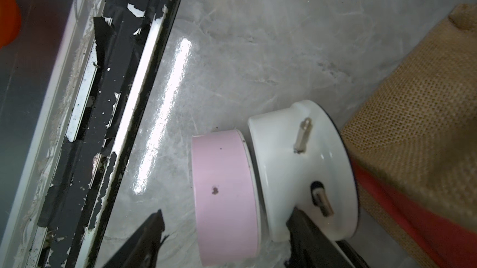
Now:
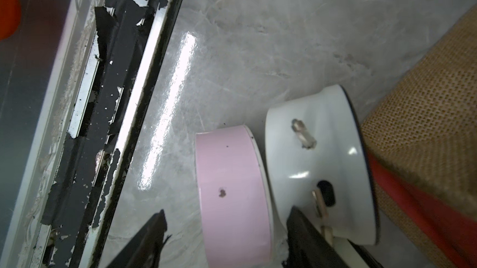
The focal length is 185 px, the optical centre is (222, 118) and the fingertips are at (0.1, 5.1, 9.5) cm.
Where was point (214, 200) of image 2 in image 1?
[207, 197]
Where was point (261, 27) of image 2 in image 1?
[251, 38]
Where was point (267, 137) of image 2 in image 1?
[256, 141]
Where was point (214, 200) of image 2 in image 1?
[208, 197]
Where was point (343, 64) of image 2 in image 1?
[326, 72]
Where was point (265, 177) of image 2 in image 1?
[254, 178]
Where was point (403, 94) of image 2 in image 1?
[379, 100]
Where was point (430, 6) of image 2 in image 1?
[403, 20]
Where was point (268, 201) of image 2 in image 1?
[256, 199]
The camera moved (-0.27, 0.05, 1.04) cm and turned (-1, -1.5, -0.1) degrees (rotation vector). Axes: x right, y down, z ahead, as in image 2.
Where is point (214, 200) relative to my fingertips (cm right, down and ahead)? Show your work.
Match in image 1: (207, 197)
Lens distortion: small
Corrected for the turn = (207, 197) rotated by (1, 1.5, 0.1) degrees = (212, 193)
Disparity in y = 193 - 200 = -7 px, too small to triangulate
Estimated depth ≈ 9.1 cm
Right of the camera ≈ -0.4 cm
Down from the camera ≈ 3.8 cm
Offset = (right, down, depth) - fingertips = (-0.4, 3.8, 9.1) - (0.1, 5.1, 9.5) = (-0.5, -1.3, -0.4) cm
If I closed now, would that point be between the fingertips? maybe
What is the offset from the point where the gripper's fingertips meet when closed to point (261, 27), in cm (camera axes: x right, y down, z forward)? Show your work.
Match in image 1: (251, 38)
Lens distortion: small
Corrected for the turn = (251, 38) rotated by (1, 1.5, 0.1) degrees = (256, 34)
Disparity in y = 34 - 27 = 7 px, too small to triangulate
Estimated depth ≈ 16.6 cm
Right of the camera ≈ 3.5 cm
Down from the camera ≈ -7.6 cm
Offset = (right, down, depth) - fingertips = (3.5, -7.6, 16.6) - (0.1, 5.1, 9.5) = (3.4, -12.7, 7.1) cm
If I closed now, would that point be between the fingertips? no
